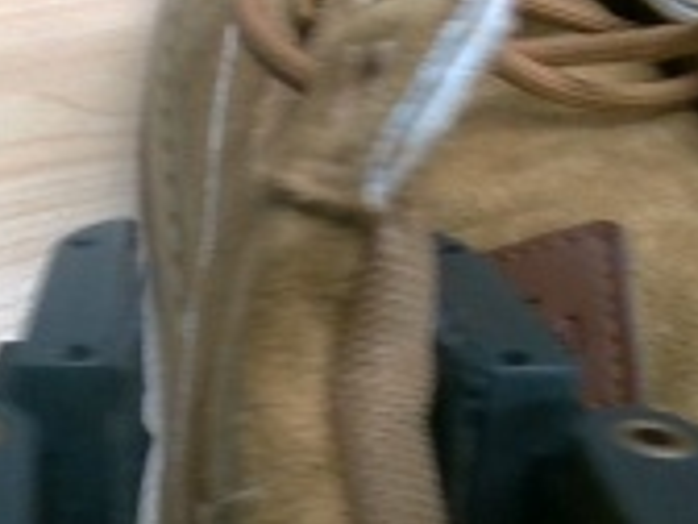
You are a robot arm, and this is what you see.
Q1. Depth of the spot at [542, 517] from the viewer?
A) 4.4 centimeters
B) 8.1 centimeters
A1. B

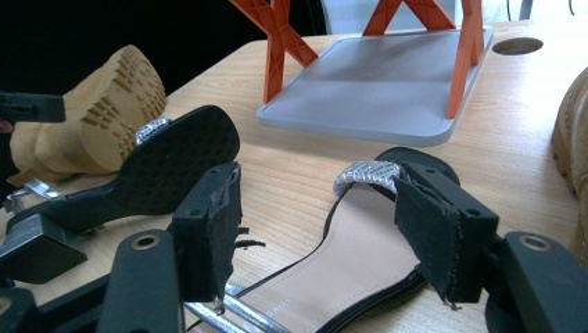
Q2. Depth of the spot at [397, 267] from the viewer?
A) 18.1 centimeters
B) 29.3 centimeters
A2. A

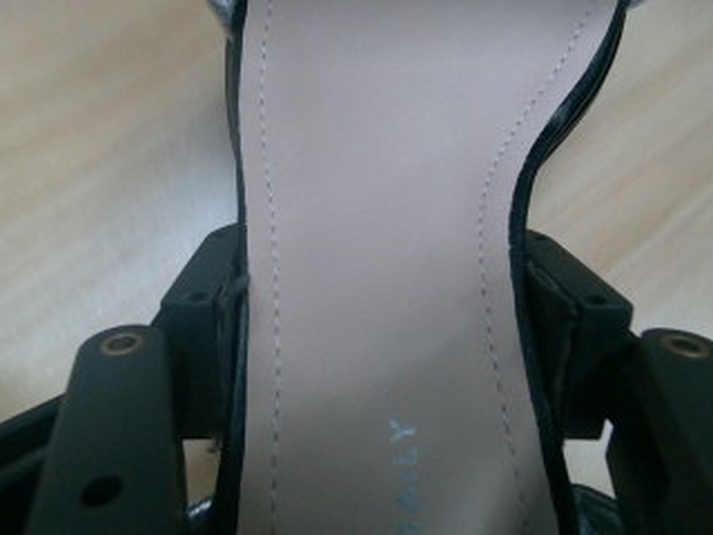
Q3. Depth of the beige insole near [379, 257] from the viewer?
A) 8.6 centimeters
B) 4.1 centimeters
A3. A

